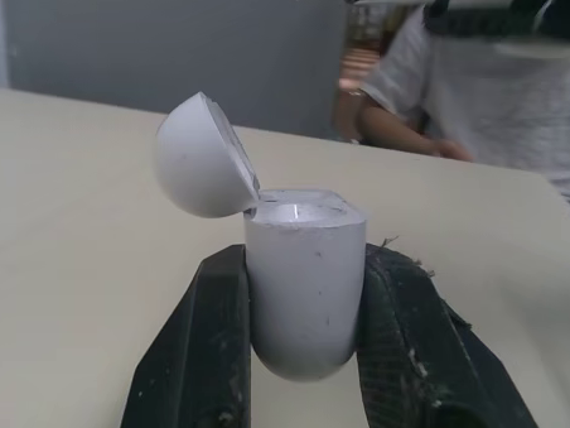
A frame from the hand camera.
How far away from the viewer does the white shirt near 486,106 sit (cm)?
about 89.6 cm

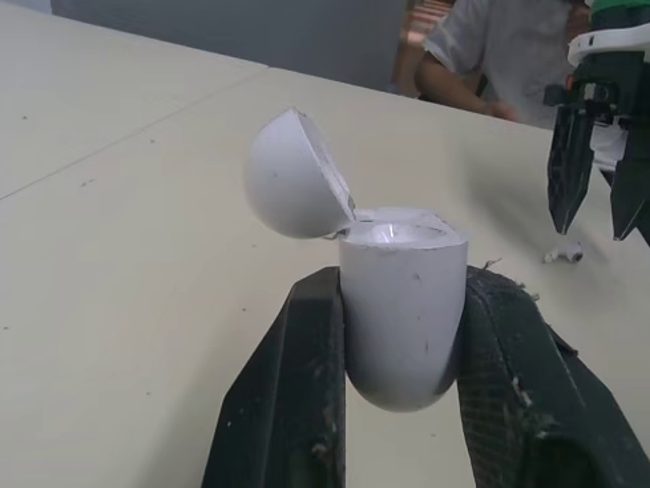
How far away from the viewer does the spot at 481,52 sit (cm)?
about 95.9 cm

